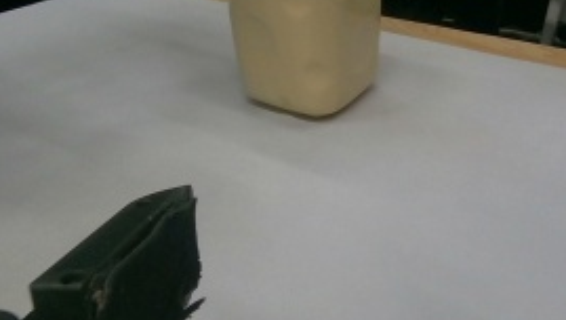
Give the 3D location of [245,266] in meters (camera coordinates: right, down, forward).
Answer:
(-0.017, 0.049, 0.214)

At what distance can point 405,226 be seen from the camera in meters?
0.22

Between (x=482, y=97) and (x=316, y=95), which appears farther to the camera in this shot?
(x=482, y=97)

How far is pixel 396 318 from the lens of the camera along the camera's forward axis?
0.18 metres

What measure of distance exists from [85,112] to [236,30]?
133 millimetres

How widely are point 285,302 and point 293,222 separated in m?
0.05

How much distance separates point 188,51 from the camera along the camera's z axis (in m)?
0.44

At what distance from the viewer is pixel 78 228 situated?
0.813 ft

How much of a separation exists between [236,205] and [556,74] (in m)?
0.28

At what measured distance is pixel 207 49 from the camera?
1.451 ft

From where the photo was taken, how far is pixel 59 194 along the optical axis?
274 millimetres

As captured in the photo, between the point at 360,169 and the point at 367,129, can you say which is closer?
the point at 360,169

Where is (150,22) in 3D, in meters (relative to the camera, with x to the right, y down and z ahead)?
(-0.140, -0.148, 0.524)

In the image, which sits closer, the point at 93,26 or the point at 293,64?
the point at 293,64

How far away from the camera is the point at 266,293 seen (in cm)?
19.9

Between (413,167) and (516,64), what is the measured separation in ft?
0.59

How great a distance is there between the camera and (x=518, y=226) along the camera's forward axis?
21.4 cm
